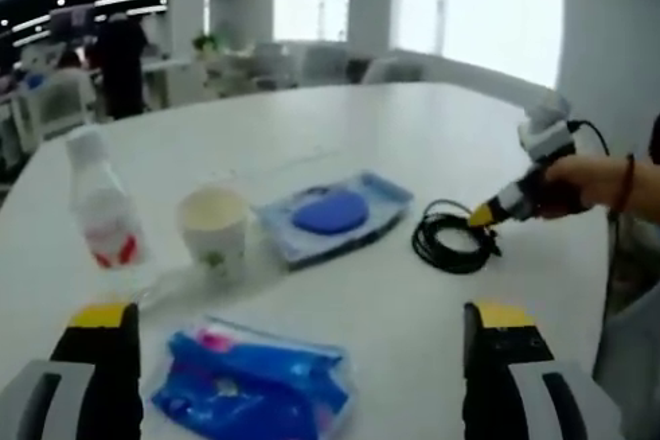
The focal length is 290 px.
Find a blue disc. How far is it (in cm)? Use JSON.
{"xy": [339, 211], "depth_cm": 36.7}
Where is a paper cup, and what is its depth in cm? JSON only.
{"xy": [211, 215], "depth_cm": 24.4}
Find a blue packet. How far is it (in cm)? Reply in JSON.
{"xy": [265, 394], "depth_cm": 15.5}
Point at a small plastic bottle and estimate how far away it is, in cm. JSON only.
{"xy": [104, 209], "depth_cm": 17.8}
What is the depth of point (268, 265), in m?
0.30
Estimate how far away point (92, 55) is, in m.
2.23
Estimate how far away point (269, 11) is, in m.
4.07
